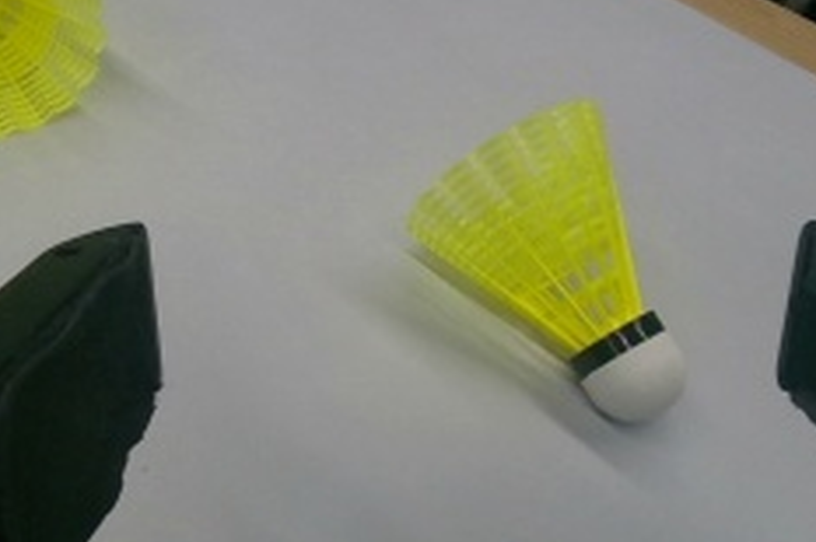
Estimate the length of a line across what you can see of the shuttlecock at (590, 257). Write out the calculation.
True size ≈ 7.0 cm
Edges: (481, 148), (671, 338)
Apparent size = √((671 - 481)² + (338 - 148)²) = 269 px
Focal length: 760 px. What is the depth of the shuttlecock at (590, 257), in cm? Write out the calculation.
Depth = focal length · true size / apparent size = 760 · 7.0 / 269 = 19.8 cm
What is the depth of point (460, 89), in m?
0.298
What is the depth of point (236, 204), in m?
0.235
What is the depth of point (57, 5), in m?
0.245
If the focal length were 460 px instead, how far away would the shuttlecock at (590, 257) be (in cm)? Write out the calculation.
Depth = focal length · true size / apparent size = 460 · 7.0 / 269 = 12.0 cm
